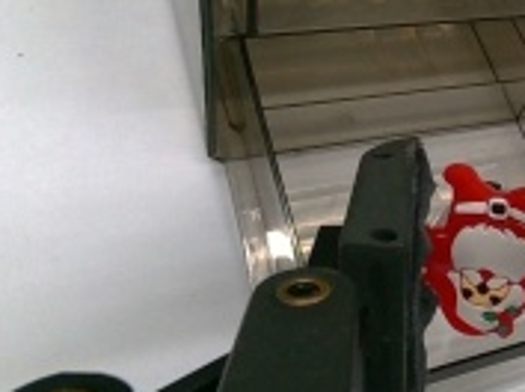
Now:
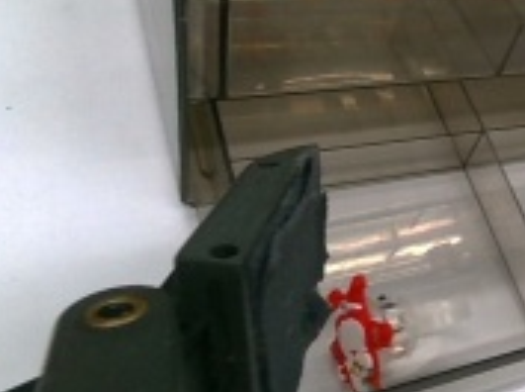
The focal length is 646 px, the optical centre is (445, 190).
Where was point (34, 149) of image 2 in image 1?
[48, 100]
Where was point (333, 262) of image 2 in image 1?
hidden
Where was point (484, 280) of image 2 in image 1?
out of view
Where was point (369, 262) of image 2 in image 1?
hidden
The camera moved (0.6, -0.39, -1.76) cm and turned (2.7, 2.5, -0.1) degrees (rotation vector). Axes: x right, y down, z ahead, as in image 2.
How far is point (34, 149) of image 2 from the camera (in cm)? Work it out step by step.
Match in image 1: (48, 100)
Lens distortion: small
Without the rotation = (48, 100) rotated by (-2.7, -2.5, 0.1) degrees = (11, 128)
Shift in x = 11 - 34 = -23 px
Pixels from centre = 11 - 445 = -434 px
Depth = (focal length × move right - pixels from centre × move ahead) / shift = (646 × 0.6 - (-434) × (-1.76)) / (-23) = (387.6 - 763.84) / (-23) = -376.24 / (-23) = 16.4 cm
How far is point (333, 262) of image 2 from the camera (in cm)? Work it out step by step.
Match in image 1: hidden, so can't triangulate
Estimated depth ≈ 16.9 cm
